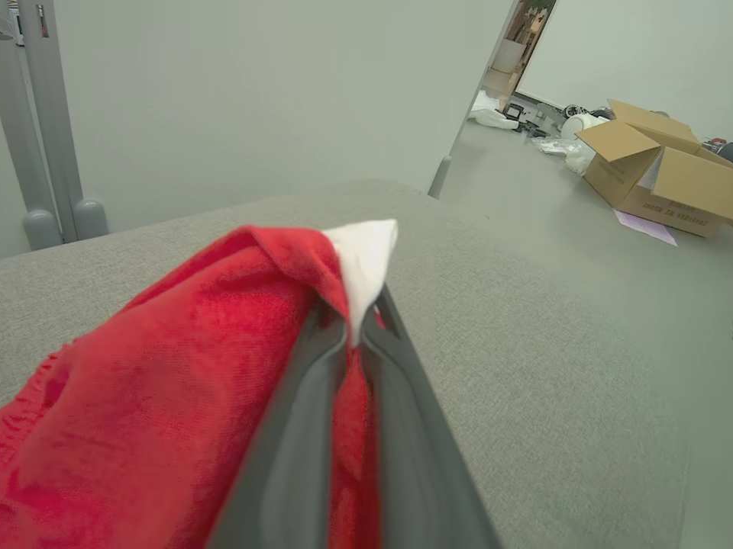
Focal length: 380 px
distance camera to point (x=720, y=94):
2.42 metres
lens-to-point (x=691, y=91) distance:
2.55 metres
depth of the open cardboard box located at (x=672, y=171):
1.62 metres
point (x=676, y=35) distance from lens:
2.54 metres
measured depth of point (x=598, y=75):
2.96 metres
